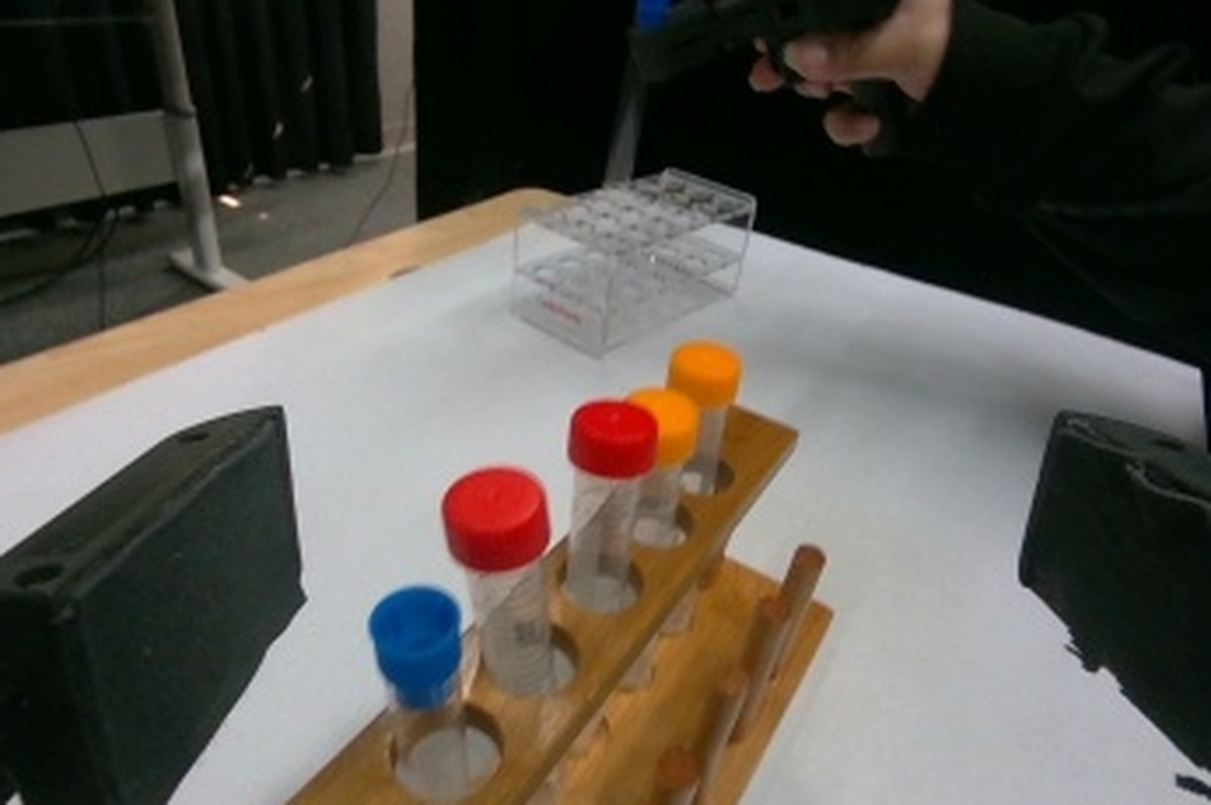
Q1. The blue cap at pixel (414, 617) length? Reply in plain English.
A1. around 2.1 centimetres

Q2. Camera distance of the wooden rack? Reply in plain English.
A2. About 21.4 centimetres from the camera.

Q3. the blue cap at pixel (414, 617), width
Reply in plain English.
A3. I'd put it at 1.4 centimetres.

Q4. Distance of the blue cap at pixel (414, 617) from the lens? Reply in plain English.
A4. Somewhere near 13.9 centimetres.

